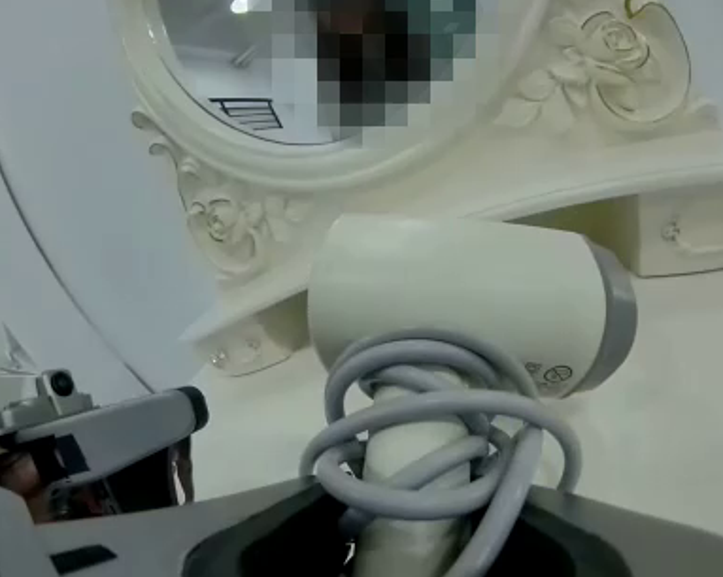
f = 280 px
Query: Between the white hair dryer at pixel <463, 310> and pixel <308, 417>, which is at greater depth?
Result: Pixel <308, 417>
Query: Is pixel <461, 98> out past 16cm from the camera? Write 1 for yes and 0 for no.
Result: 1
Query: what is distance between pixel <461, 98> and the white hair dryer at pixel <463, 310>
Result: Around 25.4cm
Query: Pixel <508, 136> or pixel <665, 330>, which one's closer?
Result: Pixel <665, 330>
Query: Please report the distance between the lens and pixel <178, 159>.
Result: Around 38.6cm
Query: Straight-line distance, pixel <178, 159> to pixel <308, 417>?
Result: Around 40.6cm
Query: how far away is pixel <499, 406> from the camera in this shot
Result: Around 7.0cm
Query: Camera-to-pixel <550, 466> range?
Result: Around 11.0cm
